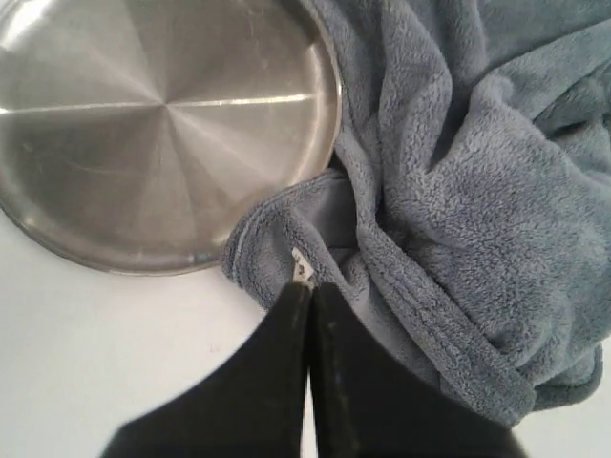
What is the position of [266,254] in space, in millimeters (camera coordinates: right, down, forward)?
(-24, 29, 301)

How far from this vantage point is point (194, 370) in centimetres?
32.3

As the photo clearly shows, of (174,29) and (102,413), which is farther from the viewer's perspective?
(174,29)

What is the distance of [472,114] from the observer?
0.981ft

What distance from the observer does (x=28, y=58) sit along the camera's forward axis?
0.341m

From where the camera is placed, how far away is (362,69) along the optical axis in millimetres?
357

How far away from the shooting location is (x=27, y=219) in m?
0.323

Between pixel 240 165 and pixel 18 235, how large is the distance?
159 millimetres

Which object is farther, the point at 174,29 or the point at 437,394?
the point at 174,29

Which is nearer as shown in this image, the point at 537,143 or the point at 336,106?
the point at 537,143

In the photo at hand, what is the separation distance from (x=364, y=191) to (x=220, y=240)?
110mm

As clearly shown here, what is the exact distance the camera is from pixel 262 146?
0.348 m

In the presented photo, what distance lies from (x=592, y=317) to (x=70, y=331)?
324mm

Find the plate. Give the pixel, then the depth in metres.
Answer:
(161, 125), 0.345 metres

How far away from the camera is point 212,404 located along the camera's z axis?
0.208ft

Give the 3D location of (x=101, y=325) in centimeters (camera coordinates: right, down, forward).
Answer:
(-13.8, 7.9, 32.2)

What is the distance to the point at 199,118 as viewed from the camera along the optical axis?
0.348 meters

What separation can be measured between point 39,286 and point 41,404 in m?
0.076
